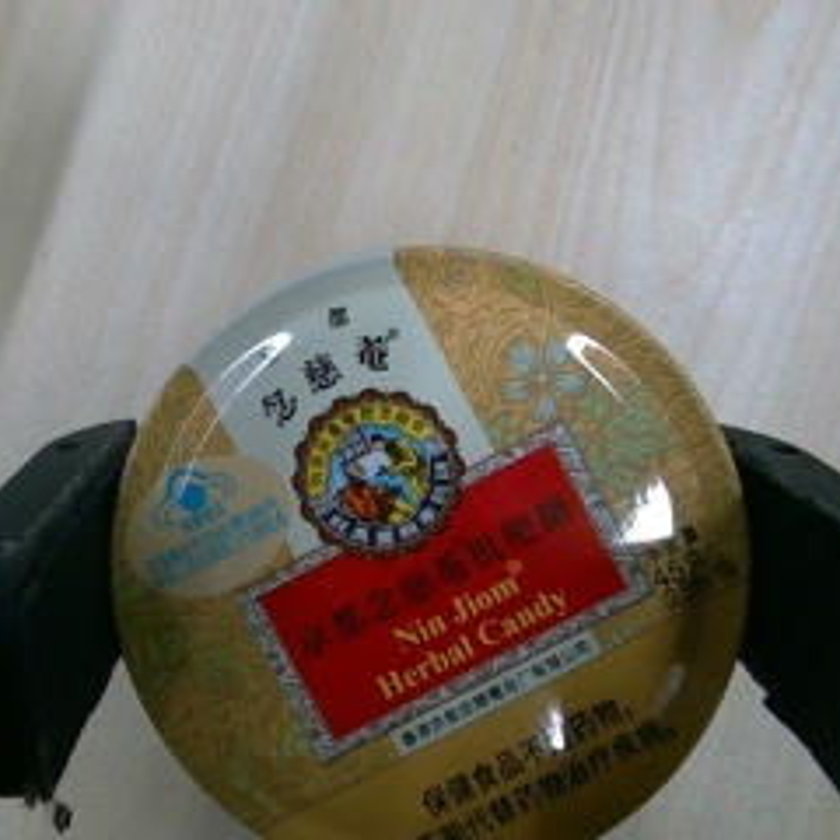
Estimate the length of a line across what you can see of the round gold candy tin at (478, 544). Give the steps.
Real size ≈ 6.7 cm
Opposite edges: (117, 544), (743, 544)
Size in the image = 743 - 117 = 626 px
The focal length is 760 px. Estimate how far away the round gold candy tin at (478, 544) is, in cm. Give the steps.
Depth = focal length × real size / size in the image = 760 × 6.7 / 626 = 8.1 cm
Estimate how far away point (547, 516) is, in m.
0.078
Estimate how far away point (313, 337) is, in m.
0.079
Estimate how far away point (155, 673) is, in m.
0.081
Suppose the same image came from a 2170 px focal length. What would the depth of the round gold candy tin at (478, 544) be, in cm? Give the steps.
Depth = focal length × real size / size in the image = 2170 × 6.7 / 626 = 23.2 cm
